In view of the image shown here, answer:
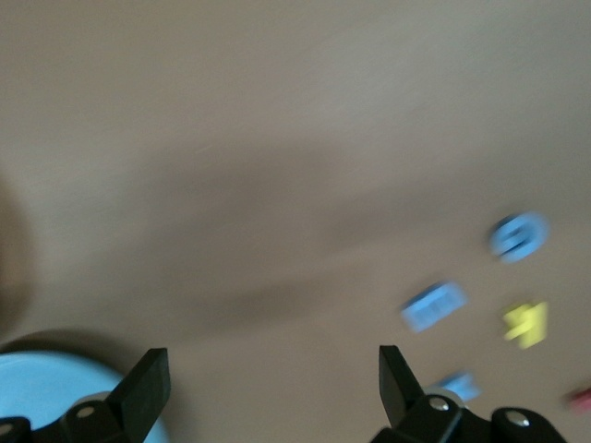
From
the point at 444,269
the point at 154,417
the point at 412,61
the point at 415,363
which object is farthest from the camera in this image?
the point at 415,363

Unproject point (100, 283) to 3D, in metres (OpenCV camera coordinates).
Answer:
(-0.152, 0.047, 0.272)

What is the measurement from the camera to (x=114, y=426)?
95 mm

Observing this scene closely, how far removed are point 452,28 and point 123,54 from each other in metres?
0.215

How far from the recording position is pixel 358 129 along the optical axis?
0.245 metres

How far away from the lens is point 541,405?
0.303 m

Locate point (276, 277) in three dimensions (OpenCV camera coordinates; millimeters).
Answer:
(-16, 41, 272)

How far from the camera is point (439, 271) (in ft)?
0.890

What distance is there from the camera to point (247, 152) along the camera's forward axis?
0.816 feet

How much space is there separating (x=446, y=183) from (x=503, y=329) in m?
0.132

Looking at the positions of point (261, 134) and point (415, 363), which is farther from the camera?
point (415, 363)

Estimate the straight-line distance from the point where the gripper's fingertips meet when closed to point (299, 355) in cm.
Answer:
13.5

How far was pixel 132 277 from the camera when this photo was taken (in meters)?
0.271

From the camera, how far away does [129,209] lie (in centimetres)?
25.8

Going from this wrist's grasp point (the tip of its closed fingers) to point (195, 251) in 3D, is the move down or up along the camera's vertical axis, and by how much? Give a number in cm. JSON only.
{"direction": "up", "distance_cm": 3.8}

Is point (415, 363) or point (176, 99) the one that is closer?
point (176, 99)

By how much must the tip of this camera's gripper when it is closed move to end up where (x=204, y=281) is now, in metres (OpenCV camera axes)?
(-0.060, -0.015, 0.109)

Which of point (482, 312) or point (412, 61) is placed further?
point (482, 312)

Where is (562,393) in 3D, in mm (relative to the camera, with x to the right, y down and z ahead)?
(225, 145, 300)

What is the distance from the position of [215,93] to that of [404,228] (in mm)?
163

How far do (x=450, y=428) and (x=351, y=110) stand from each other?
198 mm

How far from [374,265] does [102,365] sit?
0.235 meters

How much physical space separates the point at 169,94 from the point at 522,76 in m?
0.237

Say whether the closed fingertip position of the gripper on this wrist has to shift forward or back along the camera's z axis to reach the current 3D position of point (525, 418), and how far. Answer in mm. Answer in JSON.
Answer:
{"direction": "back", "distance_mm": 71}

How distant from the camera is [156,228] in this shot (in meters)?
0.262

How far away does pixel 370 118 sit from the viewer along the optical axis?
24.3 cm

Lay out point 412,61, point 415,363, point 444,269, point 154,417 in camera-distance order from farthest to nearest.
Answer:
point 415,363 > point 444,269 > point 412,61 > point 154,417
